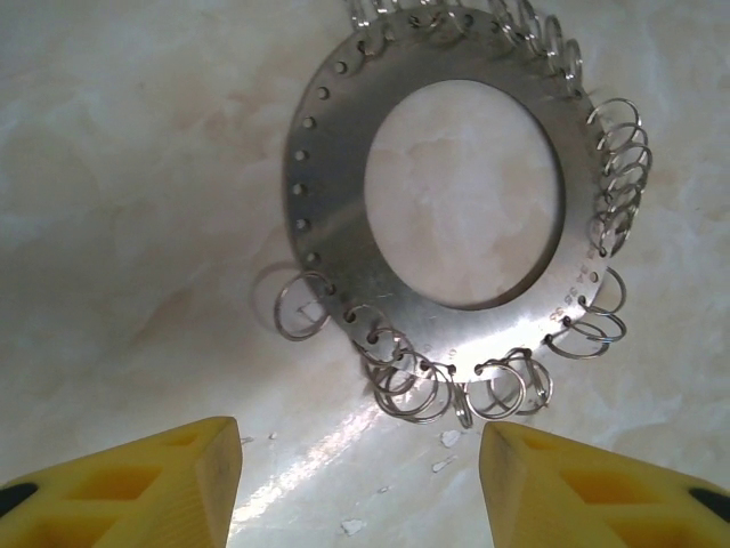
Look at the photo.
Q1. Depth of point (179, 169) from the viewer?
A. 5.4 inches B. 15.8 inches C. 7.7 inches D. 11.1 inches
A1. A.

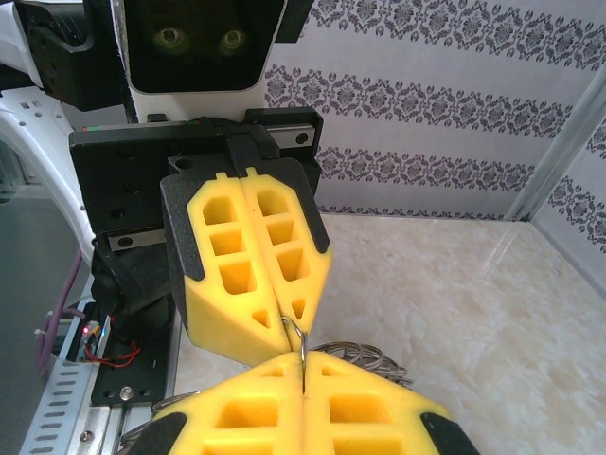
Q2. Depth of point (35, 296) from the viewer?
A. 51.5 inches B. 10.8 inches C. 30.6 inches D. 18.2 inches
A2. D.

